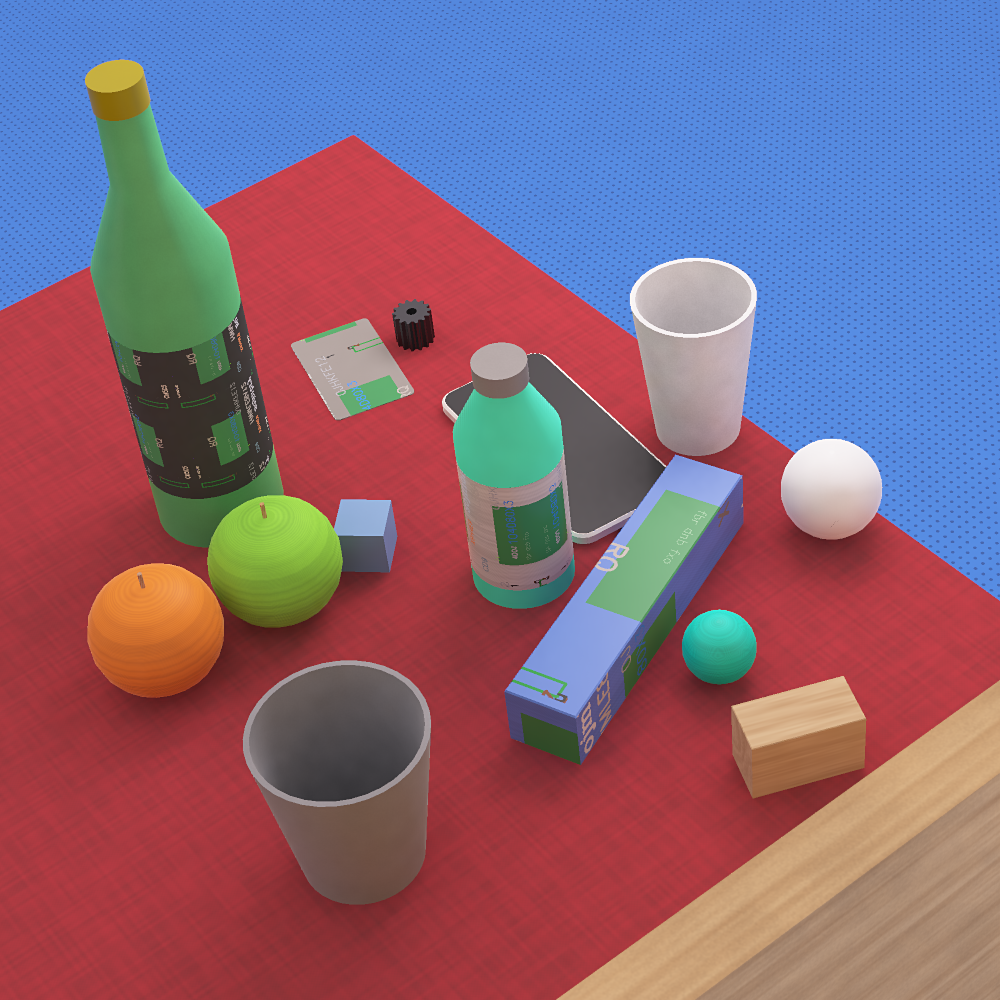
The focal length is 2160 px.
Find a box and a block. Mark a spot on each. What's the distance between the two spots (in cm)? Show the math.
Box: pixel (624, 610), depth ≈ 115.5 cm
Block: pixel (366, 535), depth ≈ 122.8 cm
Difference across the image ≈ 14.7 cm
Depth difference = 122.8 − 115.5 = 7.3 cm
Straight-line distance = √(difference across the image² + depth difference²) = √(14.7² + 7.3²) = 16.4 cm
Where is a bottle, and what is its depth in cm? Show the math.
Location: (175, 324)
Edges: (104, 319), (236, 282)
Size in pixels = √((236 − 104)² + (319 − 282)²) = 137 px
True size ≈ 7.4 cm
Depth = focal length × true size / size in pixels = 2160 × 7.4 / 137 = 116.7 cm
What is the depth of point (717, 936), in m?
0.487
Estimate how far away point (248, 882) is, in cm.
109.7
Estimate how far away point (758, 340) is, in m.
2.338
